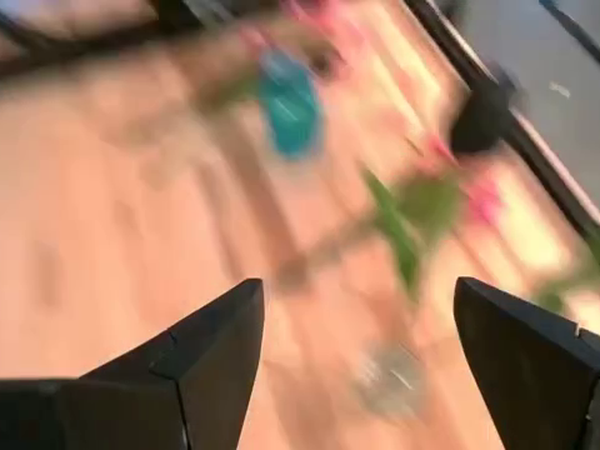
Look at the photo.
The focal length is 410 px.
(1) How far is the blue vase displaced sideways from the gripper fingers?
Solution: left: 5.3 centimetres
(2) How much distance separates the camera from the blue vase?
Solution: 44.5 centimetres
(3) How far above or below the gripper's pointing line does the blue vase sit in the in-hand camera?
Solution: up: 2.8 centimetres
